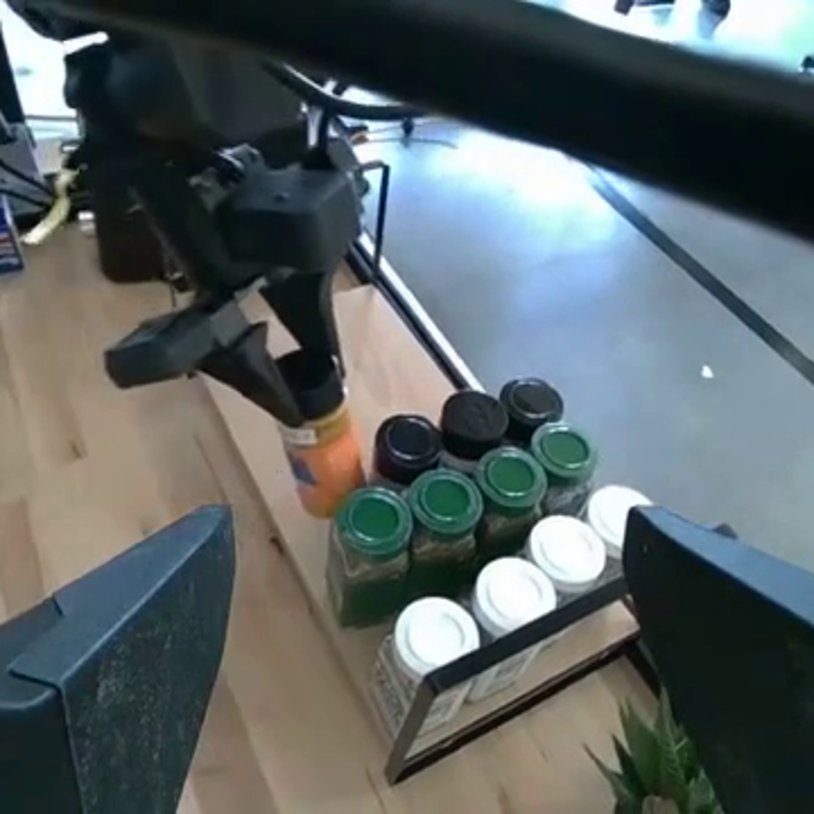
What's the camera's distance to the black lid @ (473, 414)? Report lengths in mm. -> 477 mm
need width of the black lid @ (473, 414)
Report lengths in mm. -> 41 mm
